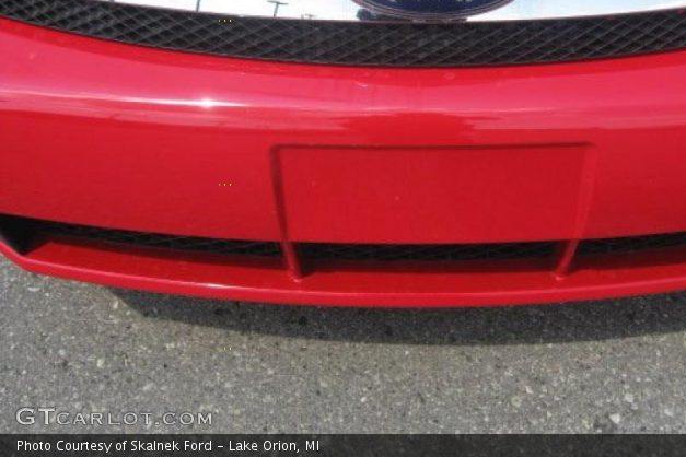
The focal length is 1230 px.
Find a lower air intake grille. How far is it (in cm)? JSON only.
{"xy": [425, 252], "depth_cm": 139.3}
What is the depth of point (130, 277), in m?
1.386
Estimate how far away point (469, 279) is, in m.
1.381
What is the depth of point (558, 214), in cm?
128.1
